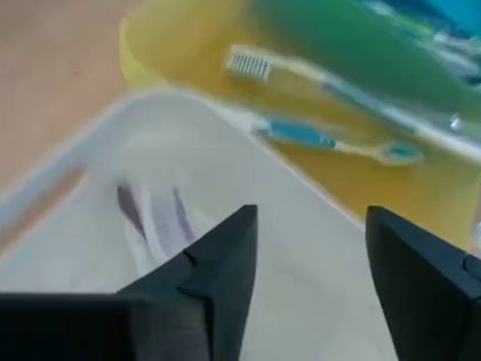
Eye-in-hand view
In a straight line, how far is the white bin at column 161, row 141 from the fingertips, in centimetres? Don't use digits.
seven centimetres
